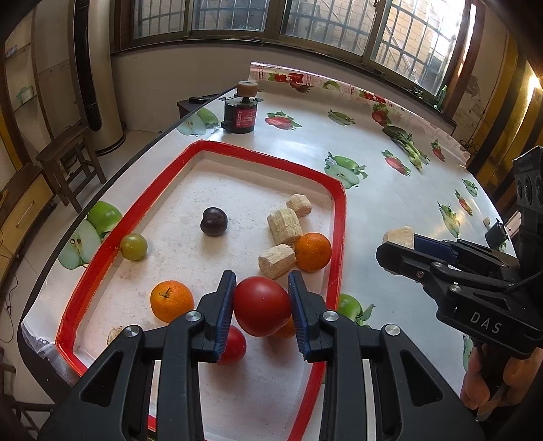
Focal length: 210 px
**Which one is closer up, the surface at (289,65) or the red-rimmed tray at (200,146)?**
The red-rimmed tray at (200,146).

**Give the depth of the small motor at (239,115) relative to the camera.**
Roughly 0.319 metres.

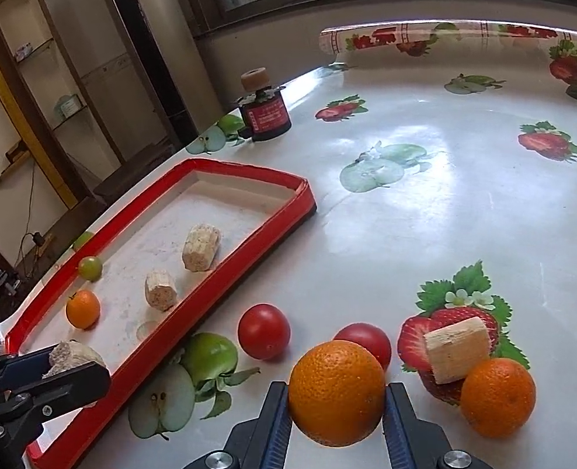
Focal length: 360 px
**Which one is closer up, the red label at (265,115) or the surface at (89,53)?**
The red label at (265,115).

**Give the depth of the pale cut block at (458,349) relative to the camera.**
Roughly 0.146 metres.

